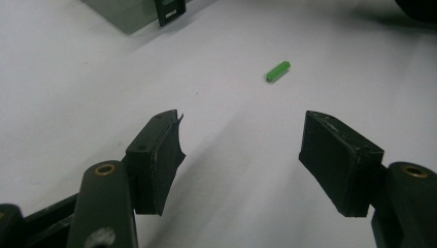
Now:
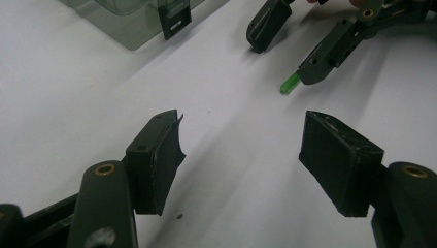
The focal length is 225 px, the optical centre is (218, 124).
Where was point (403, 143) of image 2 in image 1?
[380, 134]
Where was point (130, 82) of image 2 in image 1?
[124, 62]
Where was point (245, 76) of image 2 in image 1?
[234, 65]
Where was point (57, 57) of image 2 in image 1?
[56, 36]
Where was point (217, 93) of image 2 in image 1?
[207, 78]
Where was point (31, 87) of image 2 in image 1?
[29, 61]
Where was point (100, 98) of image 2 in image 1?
[94, 75]
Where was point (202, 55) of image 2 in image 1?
[195, 43]
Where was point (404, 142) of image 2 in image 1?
[381, 133]
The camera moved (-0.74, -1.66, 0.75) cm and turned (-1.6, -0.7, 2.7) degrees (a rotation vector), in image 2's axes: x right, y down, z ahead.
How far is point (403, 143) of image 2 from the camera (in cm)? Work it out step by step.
Same point in image 1: (380, 134)
Lens distortion: small
Corrected for the turn = (380, 134) rotated by (1.6, 0.7, -2.7) degrees = (384, 120)
Shift in y = 120 - 143 = -23 px
Pixels from centre = 120 - 124 = -4 px
Depth = (focal length * move down - pixels from centre * move ahead) / shift = (225 * (-1.66) - (-4) * 0.75) / (-23) = (-373.5 - (-3)) / (-23) = -370.5 / (-23) = 16.1 cm
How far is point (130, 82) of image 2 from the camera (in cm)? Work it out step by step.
Same point in image 1: (124, 62)
Lens distortion: small
Corrected for the turn = (124, 62) rotated by (1.6, 0.7, -2.7) degrees = (124, 60)
Shift in y = 60 - 82 = -22 px
Pixels from centre = 60 - 124 = -64 px
Depth = (focal length * move down - pixels from centre * move ahead) / shift = (225 * (-1.66) - (-64) * 0.75) / (-22) = (-373.5 - (-48)) / (-22) = -325.5 / (-22) = 14.8 cm
